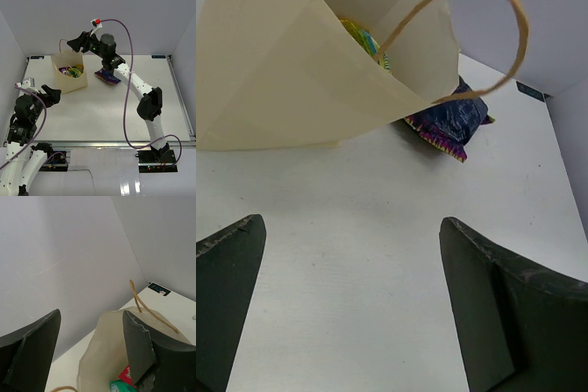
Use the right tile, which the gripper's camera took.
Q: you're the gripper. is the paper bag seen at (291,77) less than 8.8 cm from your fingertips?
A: no
